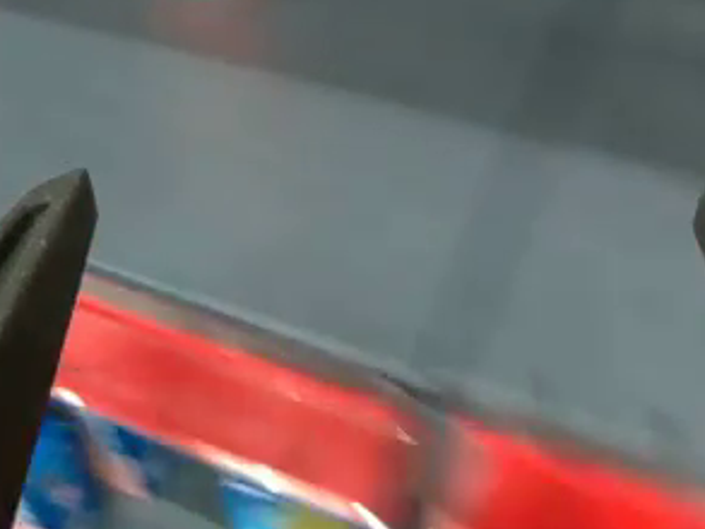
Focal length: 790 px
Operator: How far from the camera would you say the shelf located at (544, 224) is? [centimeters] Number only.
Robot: 25.6
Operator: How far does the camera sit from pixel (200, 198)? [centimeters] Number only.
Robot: 26.2
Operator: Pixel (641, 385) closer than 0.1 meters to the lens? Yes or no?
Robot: No.
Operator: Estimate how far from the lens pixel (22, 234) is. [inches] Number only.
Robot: 4.2
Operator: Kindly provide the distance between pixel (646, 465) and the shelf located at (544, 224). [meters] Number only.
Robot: 0.083
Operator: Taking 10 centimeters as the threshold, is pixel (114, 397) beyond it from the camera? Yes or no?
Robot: Yes.
